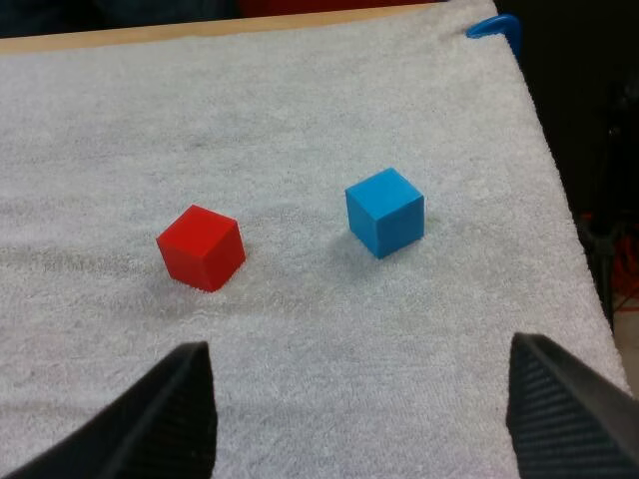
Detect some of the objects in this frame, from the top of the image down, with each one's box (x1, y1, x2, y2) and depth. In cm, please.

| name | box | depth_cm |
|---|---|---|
| white towel | [0, 0, 626, 479] | 37.0 |
| blue clamp | [466, 14, 522, 59] | 62.0 |
| blue cube | [345, 168, 424, 258] | 39.9 |
| red cube | [157, 205, 246, 291] | 39.1 |

